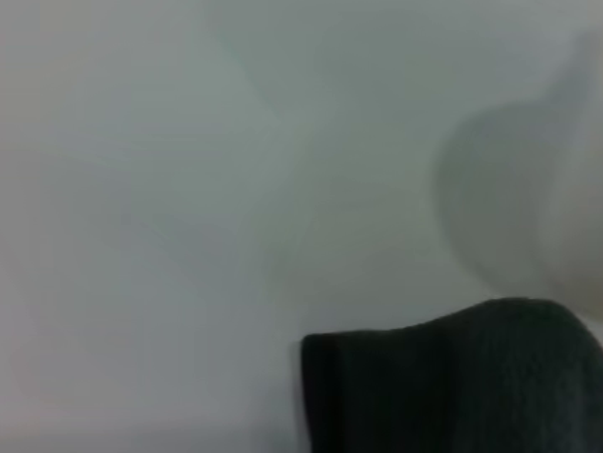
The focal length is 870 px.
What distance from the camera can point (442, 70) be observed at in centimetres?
27.7

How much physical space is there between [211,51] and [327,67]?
3.7cm

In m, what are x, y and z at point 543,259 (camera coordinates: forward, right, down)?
(0.250, 0.070, 0.010)

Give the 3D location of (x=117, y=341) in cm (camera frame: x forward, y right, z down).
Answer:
(22.9, -4.8, 3.0)

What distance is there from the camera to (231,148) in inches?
10.15

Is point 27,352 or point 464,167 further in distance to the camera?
point 464,167

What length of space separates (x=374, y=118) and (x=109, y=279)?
93 millimetres

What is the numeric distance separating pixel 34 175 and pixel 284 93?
0.078 metres

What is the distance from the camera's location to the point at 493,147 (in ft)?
0.871

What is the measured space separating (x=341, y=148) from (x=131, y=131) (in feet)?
0.206

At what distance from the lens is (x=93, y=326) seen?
0.231 m

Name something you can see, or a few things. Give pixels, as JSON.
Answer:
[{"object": "rag", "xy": [485, 433]}]

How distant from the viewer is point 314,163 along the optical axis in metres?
0.258

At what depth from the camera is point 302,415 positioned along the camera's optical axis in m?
0.225

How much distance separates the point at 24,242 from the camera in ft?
0.784

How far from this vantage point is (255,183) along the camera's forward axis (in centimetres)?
25.3
